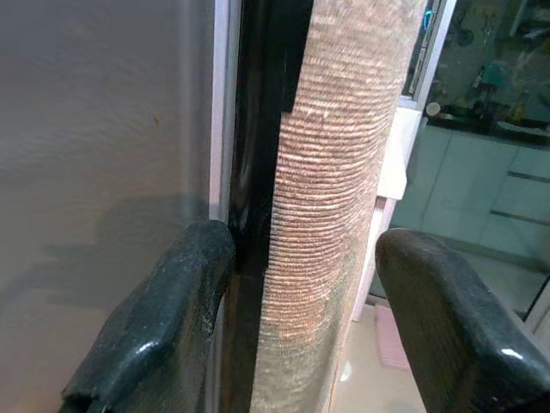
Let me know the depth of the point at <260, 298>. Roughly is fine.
About 0.10 meters from the camera.
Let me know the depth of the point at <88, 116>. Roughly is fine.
About 0.10 meters from the camera.
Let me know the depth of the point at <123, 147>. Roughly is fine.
About 0.11 meters from the camera.
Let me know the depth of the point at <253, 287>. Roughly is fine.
About 0.10 meters from the camera.
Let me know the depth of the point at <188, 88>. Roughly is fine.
About 0.09 meters from the camera.
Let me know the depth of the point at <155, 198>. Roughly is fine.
About 0.11 meters from the camera.
